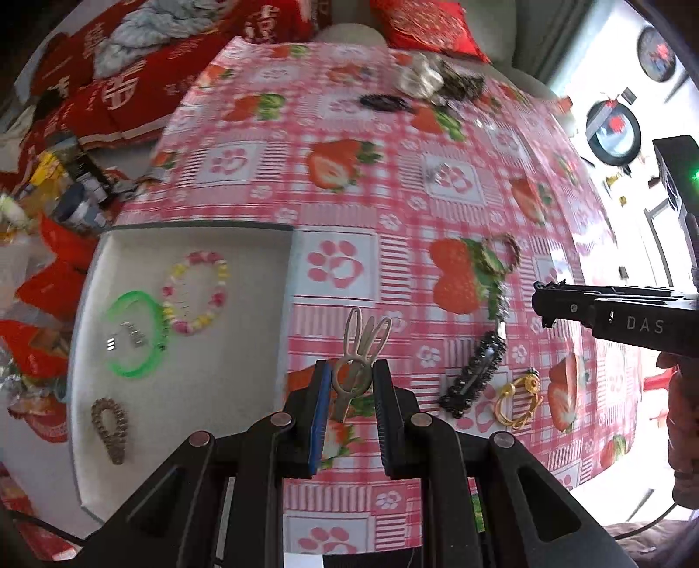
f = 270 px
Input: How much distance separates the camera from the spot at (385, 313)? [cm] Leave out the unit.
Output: 21.9
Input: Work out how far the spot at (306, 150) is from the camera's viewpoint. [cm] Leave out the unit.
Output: 26.8
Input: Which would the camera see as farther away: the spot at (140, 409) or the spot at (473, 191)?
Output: spot at (473, 191)
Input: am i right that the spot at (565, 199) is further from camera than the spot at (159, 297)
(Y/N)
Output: Y
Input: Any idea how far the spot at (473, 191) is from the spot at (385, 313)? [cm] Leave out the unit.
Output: 18.6
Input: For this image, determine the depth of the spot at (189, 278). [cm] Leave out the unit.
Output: 20.4
